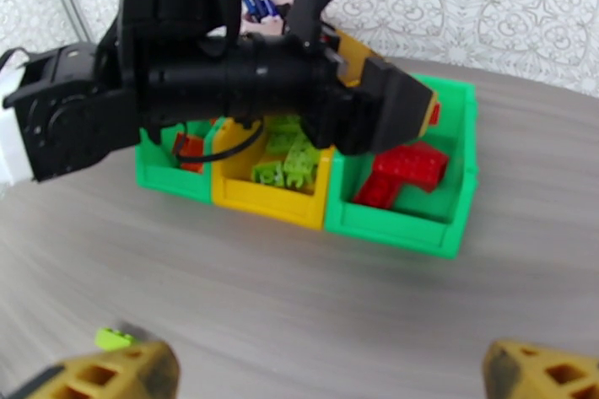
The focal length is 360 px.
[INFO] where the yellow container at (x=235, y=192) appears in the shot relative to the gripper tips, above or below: Above.
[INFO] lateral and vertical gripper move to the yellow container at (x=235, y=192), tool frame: 9.8 cm to the left, then 6.9 cm down.
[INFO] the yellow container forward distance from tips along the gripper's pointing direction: 24.0 cm.
